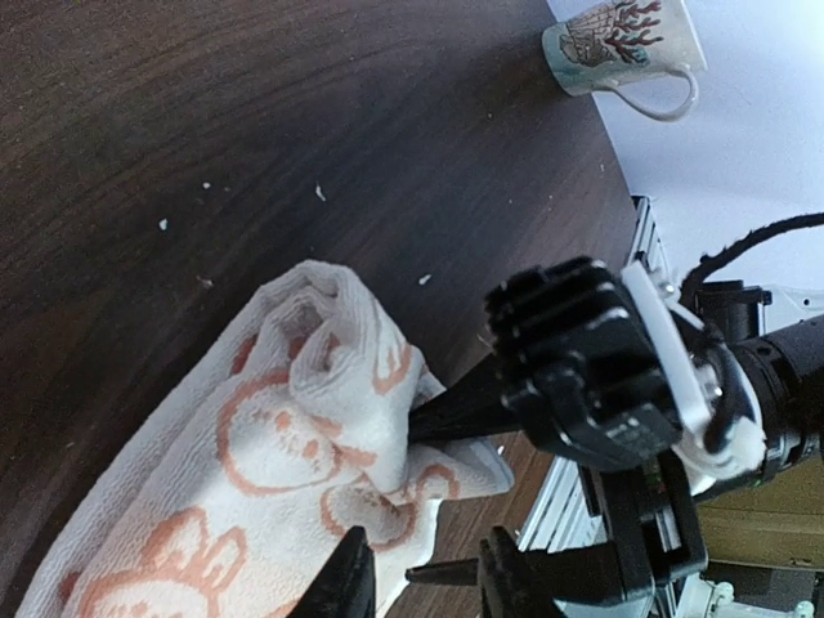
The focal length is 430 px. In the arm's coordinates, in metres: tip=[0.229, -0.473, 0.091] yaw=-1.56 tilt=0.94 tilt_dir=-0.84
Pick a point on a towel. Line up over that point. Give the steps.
Towel: pixel (276, 449)
Where the gripper would land: (294, 492)
Gap right in the picture ≈ -0.011 m
Gap up in the picture ≈ 0.017 m
Picture right, in the arm's axes = (cos(yaw), sin(yaw)) = (cos(-1.56), sin(-1.56)) = (0.011, -1.000)
Picture up, in the arm's axes = (-sin(yaw), cos(yaw)) = (1.000, 0.011)
Move = gap right × picture right + gap up × picture up = -0.011 × (0.011, -1.000) + 0.017 × (1.000, 0.011) = (0.017, 0.011) m
Goal = tip + move = (0.229, -0.473) + (0.017, 0.011) = (0.246, -0.462) m
Length of the move = √(0.017² + 0.011²) = 0.02025 m
Lined up already (within 0.02 m)? 0.02025 ≥ 0.02, so no
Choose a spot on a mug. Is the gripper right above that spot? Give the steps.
Mug: pixel (622, 41)
Where the gripper would land: (294, 492)
Gap right in the picture ≈ 0.227 m
Gap up in the picture ≈ 0.317 m
Picture right, in the arm's axes = (cos(yaw), sin(yaw)) = (cos(-1.56), sin(-1.56)) = (0.011, -1.000)
Picture up, in the arm's axes = (-sin(yaw), cos(yaw)) = (1.000, 0.011)
Move = gap right × picture right + gap up × picture up = 0.227 × (0.011, -1.000) + 0.317 × (1.000, 0.011) = (0.319, -0.224) m
Goal = tip + move = (0.229, -0.473) + (0.319, -0.224) = (0.548, -0.697) m
Length of the move = √(0.319² + (-0.224)²) = 0.390 m
Lined up (within 0.02 m)? 0.390 ≥ 0.02, so no
